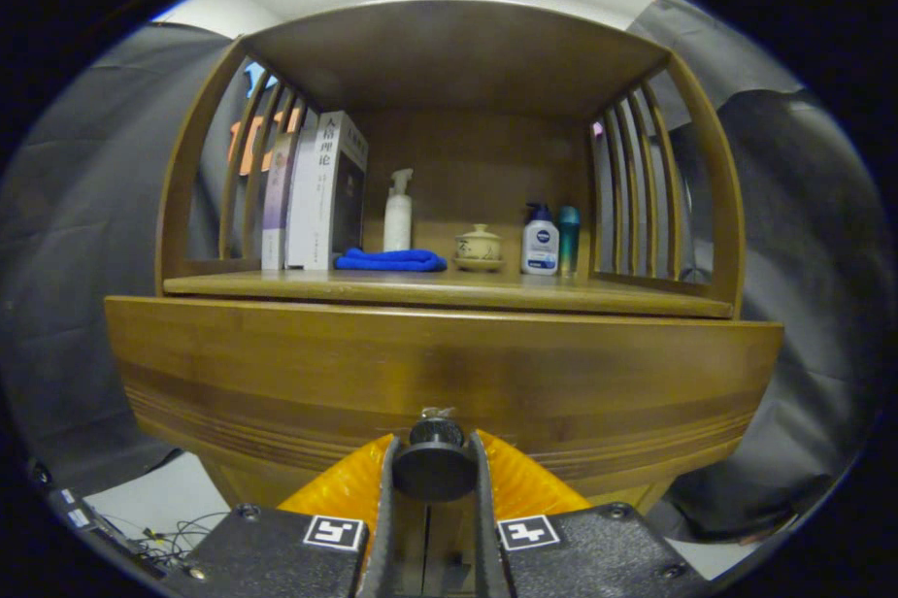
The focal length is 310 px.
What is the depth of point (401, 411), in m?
0.159
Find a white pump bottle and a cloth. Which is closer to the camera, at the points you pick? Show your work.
White pump bottle: pixel (399, 200), depth ≈ 47.3 cm
Cloth: pixel (399, 261), depth ≈ 39.0 cm
Depths: 39.0 < 47.3
Answer: cloth
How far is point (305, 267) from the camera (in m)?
0.386
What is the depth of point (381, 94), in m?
0.408
